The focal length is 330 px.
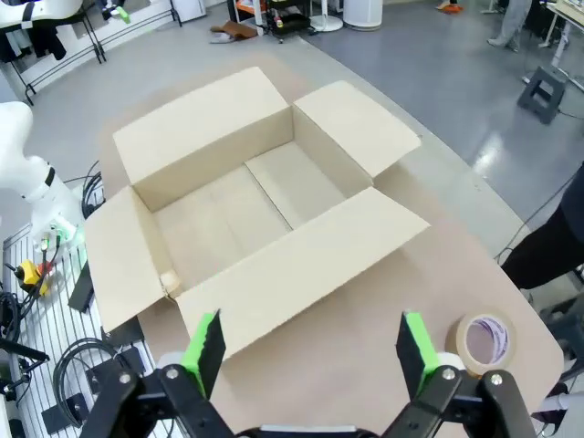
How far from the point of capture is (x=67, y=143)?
7.030 ft

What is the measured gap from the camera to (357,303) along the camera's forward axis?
507 mm

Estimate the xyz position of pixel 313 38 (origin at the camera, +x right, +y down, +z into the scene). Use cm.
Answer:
(19.4, -173.9, 266.0)

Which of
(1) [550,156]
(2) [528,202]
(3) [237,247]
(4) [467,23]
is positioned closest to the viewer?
(3) [237,247]

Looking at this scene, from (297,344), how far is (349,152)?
1.059ft

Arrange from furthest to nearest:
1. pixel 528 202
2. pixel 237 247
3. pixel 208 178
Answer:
1. pixel 528 202
2. pixel 208 178
3. pixel 237 247

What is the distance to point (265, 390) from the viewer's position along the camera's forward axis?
17.49 inches

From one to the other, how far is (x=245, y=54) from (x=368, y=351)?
2733 mm

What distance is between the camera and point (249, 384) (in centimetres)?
45.0

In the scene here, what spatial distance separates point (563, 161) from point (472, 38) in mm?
1794

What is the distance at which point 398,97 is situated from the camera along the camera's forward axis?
6.994 ft

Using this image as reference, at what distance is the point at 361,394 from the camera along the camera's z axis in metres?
0.430

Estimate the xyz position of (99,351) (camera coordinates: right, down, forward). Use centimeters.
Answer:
(-44.5, 28.7, 62.0)

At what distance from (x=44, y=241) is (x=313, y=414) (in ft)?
2.644

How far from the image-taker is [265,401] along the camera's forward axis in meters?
0.436

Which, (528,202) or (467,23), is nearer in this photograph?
(528,202)

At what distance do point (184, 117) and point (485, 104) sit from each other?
93.75 inches

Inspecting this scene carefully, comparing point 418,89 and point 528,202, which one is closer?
point 528,202

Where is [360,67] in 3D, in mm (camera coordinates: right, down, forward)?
(549, -1284, 2360)

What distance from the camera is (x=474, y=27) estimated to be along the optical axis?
2868mm

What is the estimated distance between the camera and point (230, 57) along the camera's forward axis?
253.6 centimetres

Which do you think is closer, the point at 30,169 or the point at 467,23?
the point at 30,169

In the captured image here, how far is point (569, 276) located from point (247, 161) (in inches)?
72.07
